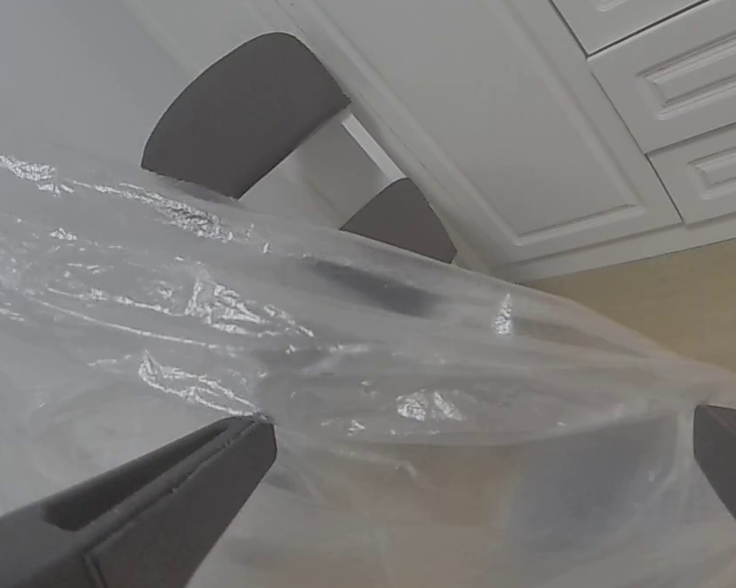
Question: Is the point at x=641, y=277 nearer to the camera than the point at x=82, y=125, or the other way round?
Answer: point at x=641, y=277

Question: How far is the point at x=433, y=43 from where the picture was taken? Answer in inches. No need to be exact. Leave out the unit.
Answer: 25

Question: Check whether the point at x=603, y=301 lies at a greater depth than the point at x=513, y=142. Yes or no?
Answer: yes

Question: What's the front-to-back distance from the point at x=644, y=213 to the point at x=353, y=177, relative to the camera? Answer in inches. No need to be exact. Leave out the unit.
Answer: 12

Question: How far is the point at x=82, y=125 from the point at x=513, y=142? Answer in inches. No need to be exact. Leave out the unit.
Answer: 39

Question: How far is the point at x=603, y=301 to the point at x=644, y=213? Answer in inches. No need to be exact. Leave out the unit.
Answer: 8

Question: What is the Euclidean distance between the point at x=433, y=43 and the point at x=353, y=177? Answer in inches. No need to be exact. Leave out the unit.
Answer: 16

